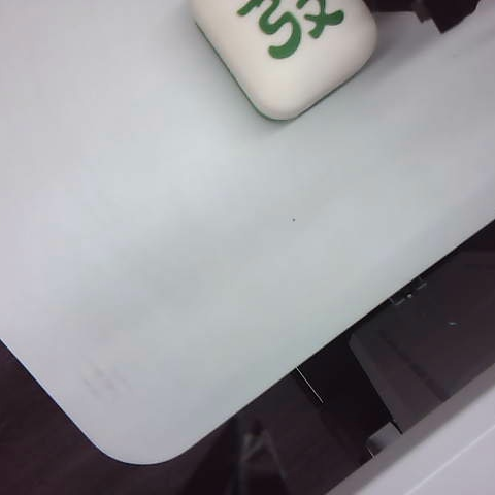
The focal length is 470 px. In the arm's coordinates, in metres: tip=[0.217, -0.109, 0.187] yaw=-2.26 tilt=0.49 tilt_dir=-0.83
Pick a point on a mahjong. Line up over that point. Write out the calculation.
Mahjong: pixel (285, 46)
Going straight down, the gripper lands at: (249, 291)
Error right in the picture ≈ 0.017 m
Error up in the picture ≈ 0.152 m
Picture right, in the arm's axes = (cos(yaw), sin(yaw)) = (cos(-2.26), sin(-2.26)) = (-0.636, -0.772)
Picture up, in the arm's axes = (-sin(yaw), cos(yaw)) = (0.772, -0.636)
Move = error right × picture right + error up × picture up = 0.017 × (-0.636, -0.772) + 0.152 × (0.772, -0.636) = (0.107, -0.110) m
Goal = tip + move = (0.217, -0.109) + (0.107, -0.110) = (0.324, -0.219) m
Length of the move = √(0.107² + (-0.110)²) = 0.153 m
Lined up before the move (within 0.02 m)? 0.153 ≥ 0.02, so no
